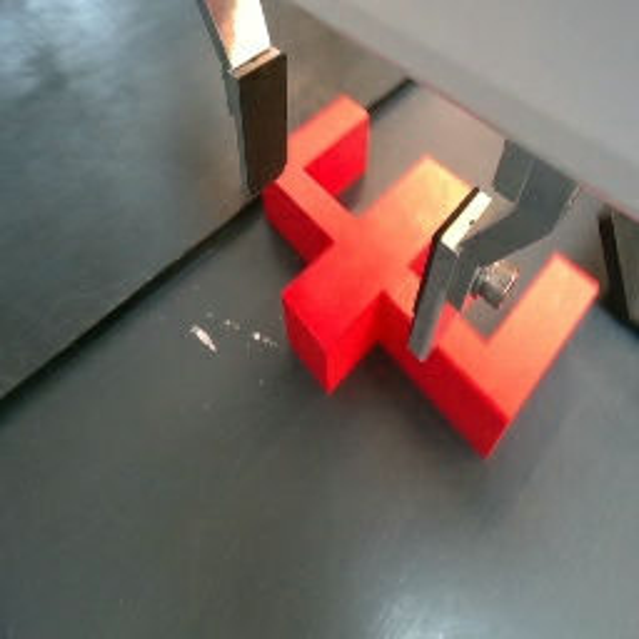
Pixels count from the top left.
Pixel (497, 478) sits 16 cm from the camera.
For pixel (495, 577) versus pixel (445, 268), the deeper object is pixel (495, 577).
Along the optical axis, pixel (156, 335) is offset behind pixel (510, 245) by 11 cm.
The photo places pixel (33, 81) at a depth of 19 cm.
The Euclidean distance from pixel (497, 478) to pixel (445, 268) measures 9 cm.
